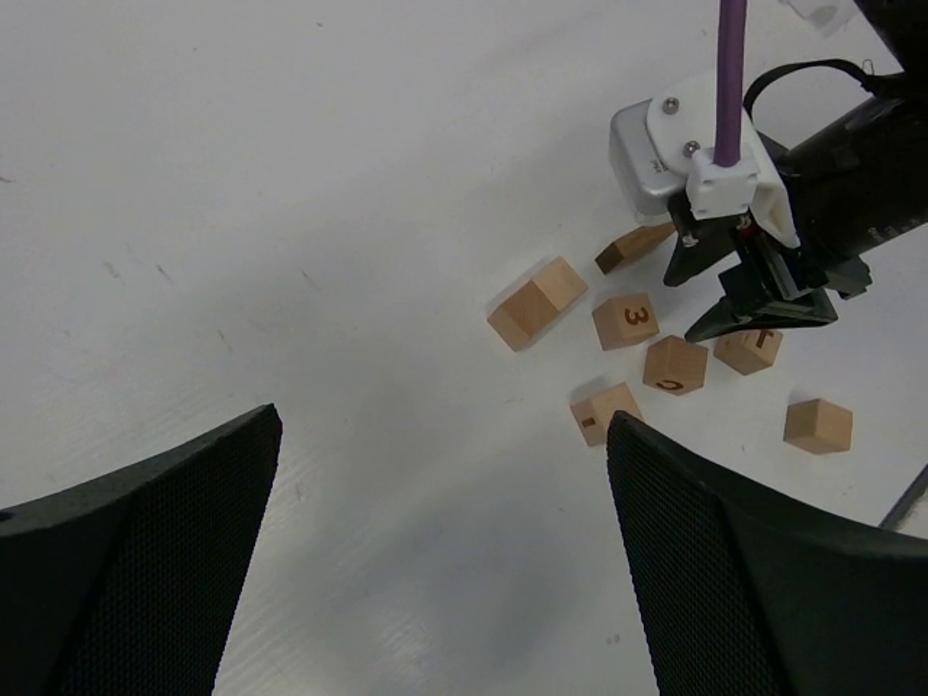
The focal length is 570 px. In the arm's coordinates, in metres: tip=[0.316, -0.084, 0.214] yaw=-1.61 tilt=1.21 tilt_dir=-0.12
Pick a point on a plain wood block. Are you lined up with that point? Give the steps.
Plain wood block: at (627, 319)
Going straight down, the gripper lands at: (380, 485)
Gap right in the image: about 0.156 m
Gap up in the image: about 0.112 m
Image right, in the arm's axes = (cos(yaw), sin(yaw)) = (cos(-1.61), sin(-1.61)) = (-0.039, -0.999)
Image up, in the arm's axes = (-sin(yaw), cos(yaw)) = (0.999, -0.039)
Move = gap right * image right + gap up * image up = 0.156 * (-0.039, -0.999) + 0.112 * (0.999, -0.039) = (0.106, -0.160) m
New position = tip + move = (0.316, -0.084) + (0.106, -0.160) = (0.422, -0.244) m
Distance to move = sqrt(0.106^2 + (-0.160)^2) = 0.192 m
Lined up (within 0.02 m)? 0.192 >= 0.02, so no
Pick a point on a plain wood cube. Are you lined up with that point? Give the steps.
Plain wood cube: at (527, 312)
Going straight down, the gripper lands at: (380, 485)
Gap right in the image: about 0.085 m
Gap up in the image: about 0.109 m
Image right, in the arm's axes = (cos(yaw), sin(yaw)) = (cos(-1.61), sin(-1.61)) = (-0.039, -0.999)
Image up, in the arm's axes = (-sin(yaw), cos(yaw)) = (0.999, -0.039)
Move = gap right * image right + gap up * image up = 0.085 * (-0.039, -0.999) + 0.109 * (0.999, -0.039) = (0.106, -0.089) m
New position = tip + move = (0.316, -0.084) + (0.106, -0.089) = (0.422, -0.173) m
Distance to move = sqrt(0.106^2 + (-0.089)^2) = 0.138 m
Lined up (within 0.02 m)? 0.138 >= 0.02, so no
